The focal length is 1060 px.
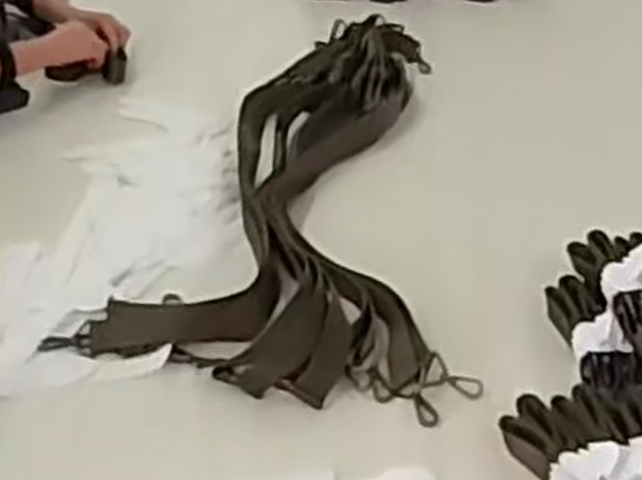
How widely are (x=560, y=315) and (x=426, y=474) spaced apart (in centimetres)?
25.7

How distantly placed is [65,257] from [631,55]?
0.98 meters

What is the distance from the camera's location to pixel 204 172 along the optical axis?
4.737 ft

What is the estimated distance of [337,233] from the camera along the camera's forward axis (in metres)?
1.32

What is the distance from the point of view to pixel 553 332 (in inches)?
42.71

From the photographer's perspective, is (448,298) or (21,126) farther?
(21,126)

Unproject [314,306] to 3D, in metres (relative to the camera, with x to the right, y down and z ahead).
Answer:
(-0.006, 0.067, 1.094)

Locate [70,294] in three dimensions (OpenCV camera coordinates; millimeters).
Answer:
(-278, 61, 1224)

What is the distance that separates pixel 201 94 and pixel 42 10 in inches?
15.12

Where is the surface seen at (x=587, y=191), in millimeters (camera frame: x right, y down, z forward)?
(341, -62, 1338)

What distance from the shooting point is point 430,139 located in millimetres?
1521

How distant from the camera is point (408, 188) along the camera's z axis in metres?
1.42

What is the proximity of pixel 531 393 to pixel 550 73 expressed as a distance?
83.8cm

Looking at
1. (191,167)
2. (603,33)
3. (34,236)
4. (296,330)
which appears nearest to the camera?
(296,330)

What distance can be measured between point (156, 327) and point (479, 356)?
34.5 cm

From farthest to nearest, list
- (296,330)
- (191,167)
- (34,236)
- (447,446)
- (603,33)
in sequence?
(603,33) → (191,167) → (34,236) → (296,330) → (447,446)

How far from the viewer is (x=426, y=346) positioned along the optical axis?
3.537 feet

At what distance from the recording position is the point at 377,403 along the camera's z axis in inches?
41.36

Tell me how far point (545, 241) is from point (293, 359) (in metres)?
0.36

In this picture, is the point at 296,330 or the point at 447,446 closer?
the point at 447,446

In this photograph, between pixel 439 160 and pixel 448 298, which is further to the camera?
pixel 439 160

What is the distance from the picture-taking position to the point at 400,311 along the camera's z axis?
1.11 metres

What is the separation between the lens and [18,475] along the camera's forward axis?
1001 mm
